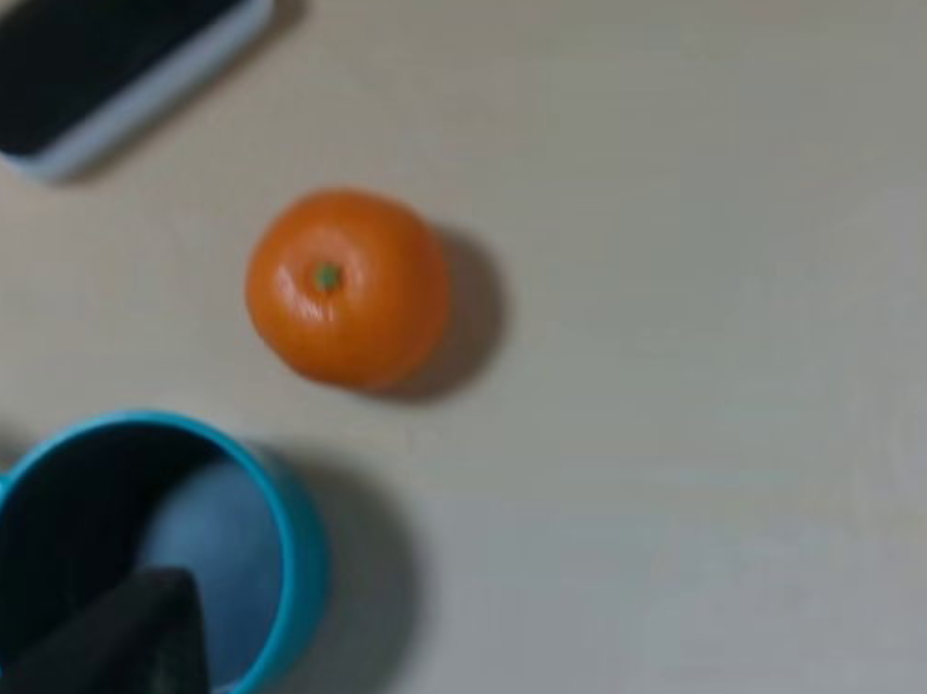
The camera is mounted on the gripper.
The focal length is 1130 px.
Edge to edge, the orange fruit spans 7.5 cm.
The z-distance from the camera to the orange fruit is 40.4 cm.
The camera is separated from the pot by 45.6 cm.
